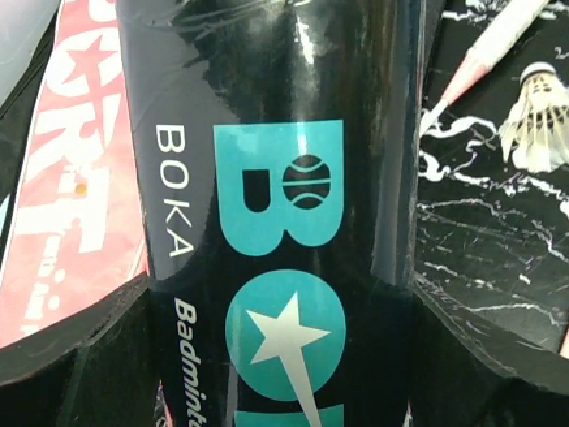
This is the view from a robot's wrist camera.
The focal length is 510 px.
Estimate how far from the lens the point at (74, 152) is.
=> 0.504 m
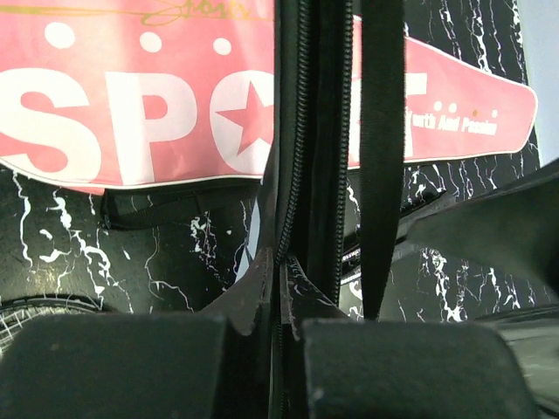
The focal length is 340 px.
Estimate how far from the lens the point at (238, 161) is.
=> 0.344 m
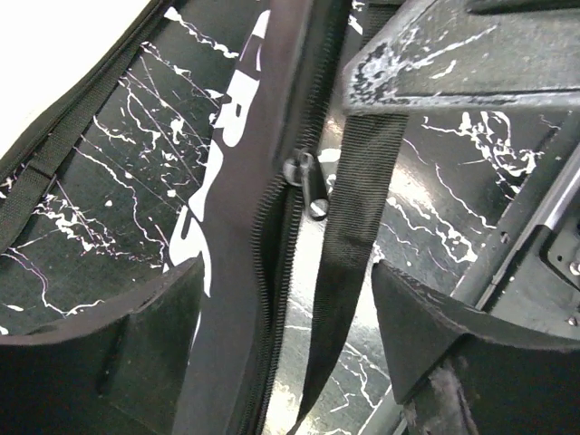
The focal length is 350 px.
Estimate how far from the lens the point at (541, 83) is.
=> 0.084 m
